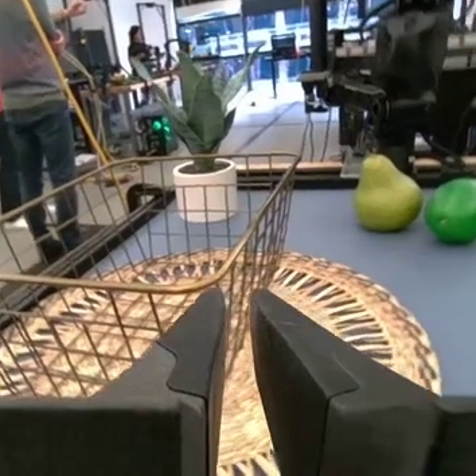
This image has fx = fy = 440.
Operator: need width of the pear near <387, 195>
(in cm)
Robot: 7.7 cm
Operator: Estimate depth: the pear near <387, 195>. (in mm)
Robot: 515 mm
